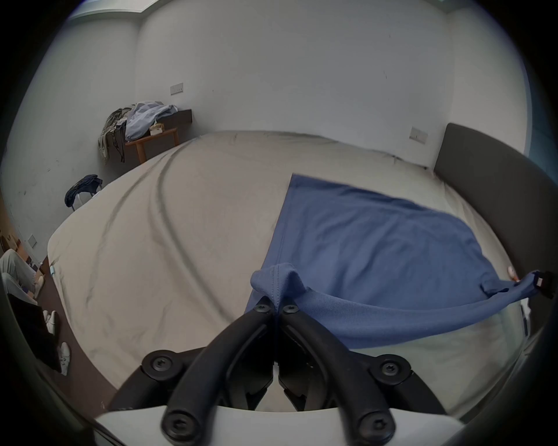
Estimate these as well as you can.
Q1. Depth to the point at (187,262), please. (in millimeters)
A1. 236 mm.

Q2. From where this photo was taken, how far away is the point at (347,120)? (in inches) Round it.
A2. 41 in.

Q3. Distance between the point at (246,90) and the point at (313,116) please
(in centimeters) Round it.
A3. 58 cm.

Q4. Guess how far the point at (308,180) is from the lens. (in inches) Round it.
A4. 19 in.

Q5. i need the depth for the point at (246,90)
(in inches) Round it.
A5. 40 in.

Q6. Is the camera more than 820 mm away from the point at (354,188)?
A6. No.

